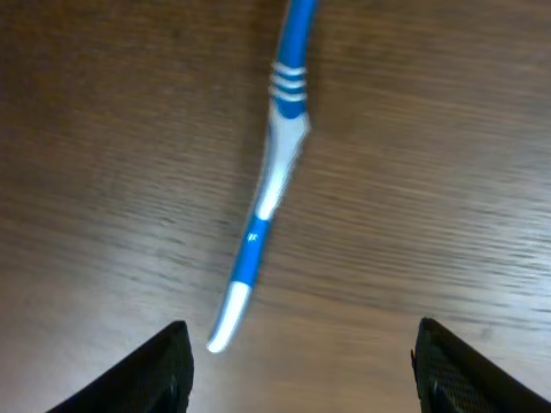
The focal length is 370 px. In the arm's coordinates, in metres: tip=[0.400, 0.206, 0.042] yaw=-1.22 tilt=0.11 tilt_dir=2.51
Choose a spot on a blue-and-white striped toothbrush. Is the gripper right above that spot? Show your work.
Blue-and-white striped toothbrush: at (288, 126)
Going straight down, the gripper lands at: (316, 228)
Gap right in the image ≈ -0.008 m
Gap up in the image ≈ 0.043 m
Image right, in the arm's axes = (cos(yaw), sin(yaw)) = (cos(-1.22), sin(-1.22)) = (0.344, -0.939)
Image up, in the arm's axes = (-sin(yaw), cos(yaw)) = (0.939, 0.344)
Move = gap right · image right + gap up · image up = -0.008 · (0.344, -0.939) + 0.043 · (0.939, 0.344) = (0.038, 0.022) m
Goal = tip + move = (0.400, 0.206) + (0.038, 0.022) = (0.438, 0.228) m
Distance to move = √(0.038² + 0.022²) = 0.044 m
Lined up (within 0.02 m)? 0.044 ≥ 0.02, so no
